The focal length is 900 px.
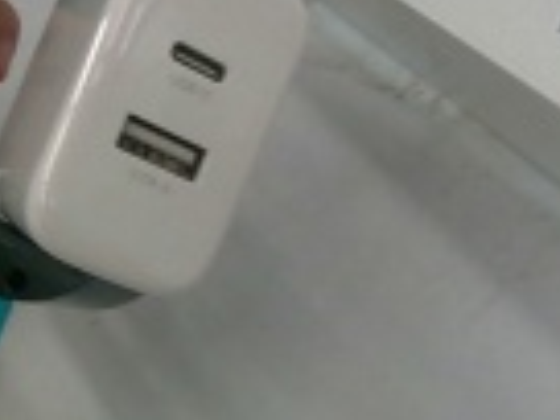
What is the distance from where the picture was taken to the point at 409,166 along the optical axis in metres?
0.216

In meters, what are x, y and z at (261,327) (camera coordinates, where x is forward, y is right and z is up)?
(0.205, -0.004, -0.027)

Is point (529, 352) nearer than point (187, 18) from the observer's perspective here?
No

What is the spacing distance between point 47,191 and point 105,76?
1.7 centimetres

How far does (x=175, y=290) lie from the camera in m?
0.124

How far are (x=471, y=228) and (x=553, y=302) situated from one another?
0.027 meters

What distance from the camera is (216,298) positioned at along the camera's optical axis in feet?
0.717

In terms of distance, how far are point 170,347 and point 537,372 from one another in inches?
3.49

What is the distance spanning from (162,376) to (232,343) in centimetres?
1.9

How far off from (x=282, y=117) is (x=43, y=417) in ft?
0.339

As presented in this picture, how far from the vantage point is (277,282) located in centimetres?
21.2

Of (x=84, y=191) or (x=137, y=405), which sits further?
(x=137, y=405)

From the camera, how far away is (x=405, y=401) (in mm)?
175

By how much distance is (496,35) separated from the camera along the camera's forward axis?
0.185m

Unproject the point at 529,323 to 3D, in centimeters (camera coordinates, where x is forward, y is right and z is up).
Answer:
(17.4, 4.8, -2.2)

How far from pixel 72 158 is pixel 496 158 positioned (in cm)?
11.6

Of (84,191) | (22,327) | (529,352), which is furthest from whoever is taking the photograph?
(22,327)

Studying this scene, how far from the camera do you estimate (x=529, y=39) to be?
0.180 m

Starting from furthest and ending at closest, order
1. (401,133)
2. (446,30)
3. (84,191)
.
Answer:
(401,133) > (446,30) > (84,191)

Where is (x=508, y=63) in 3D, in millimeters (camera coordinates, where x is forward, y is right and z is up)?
(178, 44, 28)

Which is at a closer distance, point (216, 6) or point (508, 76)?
point (216, 6)

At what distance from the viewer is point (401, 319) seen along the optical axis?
0.189m

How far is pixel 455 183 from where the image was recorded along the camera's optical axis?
0.676 feet
